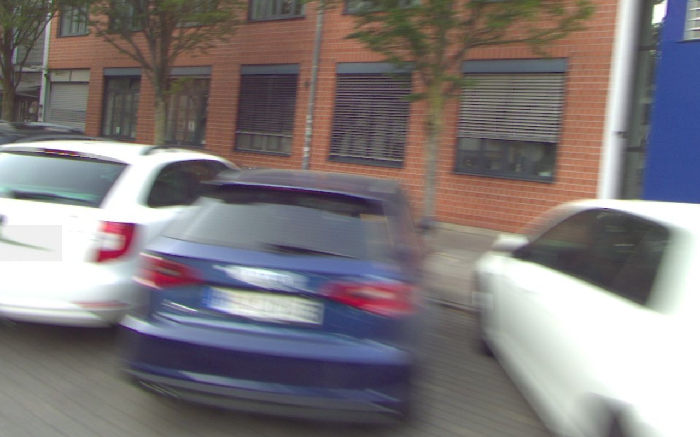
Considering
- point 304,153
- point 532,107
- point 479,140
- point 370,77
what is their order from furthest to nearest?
point 304,153 > point 370,77 > point 479,140 > point 532,107

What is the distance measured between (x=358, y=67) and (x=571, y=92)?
545 cm

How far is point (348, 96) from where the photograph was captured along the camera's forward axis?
14.1 m

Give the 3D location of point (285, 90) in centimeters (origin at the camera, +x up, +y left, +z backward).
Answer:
(353, 183, -1535)

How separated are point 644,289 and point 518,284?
1.43 metres

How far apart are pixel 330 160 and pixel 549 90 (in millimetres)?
5876

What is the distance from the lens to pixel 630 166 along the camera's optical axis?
500 inches

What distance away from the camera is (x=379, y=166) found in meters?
13.5

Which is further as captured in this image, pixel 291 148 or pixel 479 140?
pixel 291 148

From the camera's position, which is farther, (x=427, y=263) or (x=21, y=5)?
(x=21, y=5)

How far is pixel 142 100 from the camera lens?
18966 millimetres

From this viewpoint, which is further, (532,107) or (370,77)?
(370,77)

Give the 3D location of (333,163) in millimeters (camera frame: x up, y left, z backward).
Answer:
(1425, 429, -14272)

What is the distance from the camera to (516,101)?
11.5 m

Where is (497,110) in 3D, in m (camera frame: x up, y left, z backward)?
(2.32, -3.28, -11.76)

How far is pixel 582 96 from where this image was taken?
35.0ft

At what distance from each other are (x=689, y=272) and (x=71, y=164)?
3824 mm

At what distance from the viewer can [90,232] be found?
144 inches

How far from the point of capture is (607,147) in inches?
422

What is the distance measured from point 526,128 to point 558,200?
164 centimetres

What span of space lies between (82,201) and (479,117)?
9755mm

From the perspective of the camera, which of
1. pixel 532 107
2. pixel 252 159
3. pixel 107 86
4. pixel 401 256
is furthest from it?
pixel 107 86

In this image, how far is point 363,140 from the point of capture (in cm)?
1645
